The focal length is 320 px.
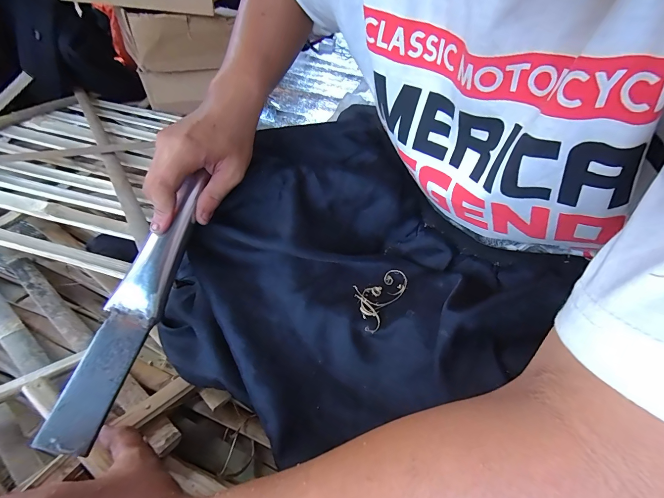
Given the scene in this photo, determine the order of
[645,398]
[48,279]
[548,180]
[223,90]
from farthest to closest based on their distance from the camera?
[48,279] → [223,90] → [548,180] → [645,398]

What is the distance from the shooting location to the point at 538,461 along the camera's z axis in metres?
0.102

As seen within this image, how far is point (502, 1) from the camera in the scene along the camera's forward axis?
6.31 inches

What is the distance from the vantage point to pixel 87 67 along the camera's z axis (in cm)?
75.0

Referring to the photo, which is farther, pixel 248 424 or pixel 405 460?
pixel 248 424

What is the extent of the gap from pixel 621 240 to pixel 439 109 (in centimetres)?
16.5

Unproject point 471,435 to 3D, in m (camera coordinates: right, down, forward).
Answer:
(0.053, 0.070, 0.120)

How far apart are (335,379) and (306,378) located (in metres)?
0.026

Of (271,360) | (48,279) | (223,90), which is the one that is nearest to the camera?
(271,360)

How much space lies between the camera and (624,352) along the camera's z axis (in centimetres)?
9.9

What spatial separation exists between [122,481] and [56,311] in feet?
0.809

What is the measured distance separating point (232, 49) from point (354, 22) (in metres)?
0.136

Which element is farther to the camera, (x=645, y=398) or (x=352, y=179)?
(x=352, y=179)

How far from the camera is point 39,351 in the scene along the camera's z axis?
12.09 inches

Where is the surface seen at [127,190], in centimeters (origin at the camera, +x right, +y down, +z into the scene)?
(-31.2, -8.9, 48.5)

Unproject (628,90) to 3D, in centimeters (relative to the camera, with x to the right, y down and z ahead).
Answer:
(12.8, -6.9, 13.7)

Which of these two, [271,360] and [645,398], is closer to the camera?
[645,398]

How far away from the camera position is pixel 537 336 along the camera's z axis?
0.227m

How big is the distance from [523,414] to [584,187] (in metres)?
0.136

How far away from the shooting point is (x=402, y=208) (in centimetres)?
33.8

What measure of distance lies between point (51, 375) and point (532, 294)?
0.404m

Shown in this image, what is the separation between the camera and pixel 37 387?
253 millimetres

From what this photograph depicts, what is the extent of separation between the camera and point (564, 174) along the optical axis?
0.180 meters
